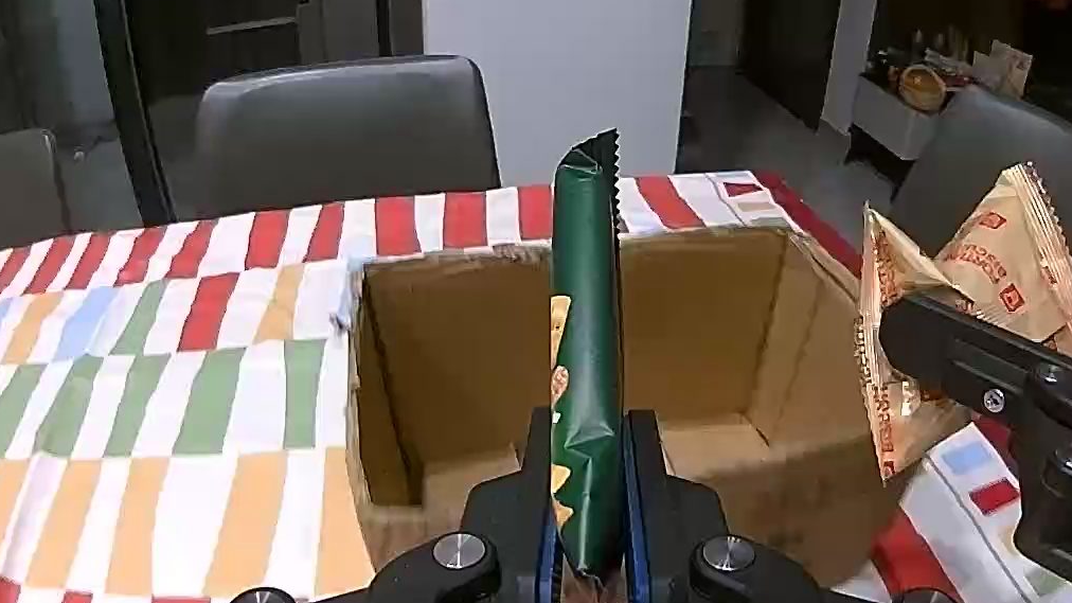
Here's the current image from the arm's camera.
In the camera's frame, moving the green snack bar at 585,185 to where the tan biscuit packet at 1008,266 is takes 103 millimetres to the right, 15 millimetres down and 16 millimetres forward.
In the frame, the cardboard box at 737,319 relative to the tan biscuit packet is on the left.
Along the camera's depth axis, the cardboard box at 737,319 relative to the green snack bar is farther.
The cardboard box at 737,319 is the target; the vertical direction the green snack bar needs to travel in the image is down.
